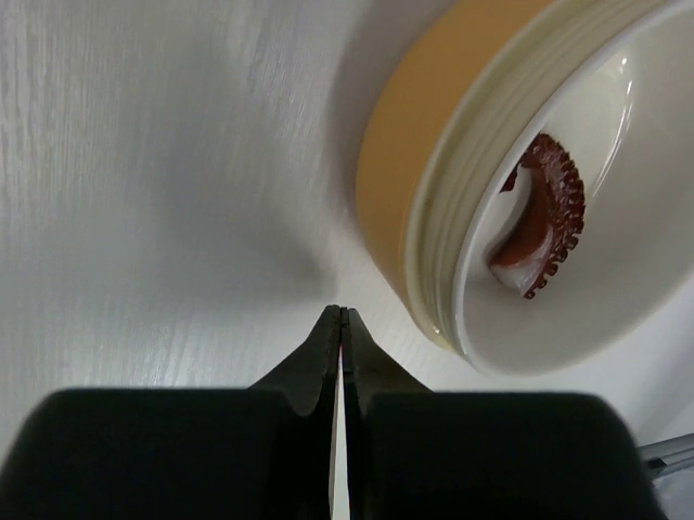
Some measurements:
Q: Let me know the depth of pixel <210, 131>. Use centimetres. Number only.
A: 10.9
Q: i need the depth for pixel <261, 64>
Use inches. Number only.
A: 4.1
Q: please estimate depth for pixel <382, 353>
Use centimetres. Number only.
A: 9.9
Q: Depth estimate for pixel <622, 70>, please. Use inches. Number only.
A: 5.7
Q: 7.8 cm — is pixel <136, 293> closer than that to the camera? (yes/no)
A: no
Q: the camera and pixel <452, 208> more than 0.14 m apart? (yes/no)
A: no
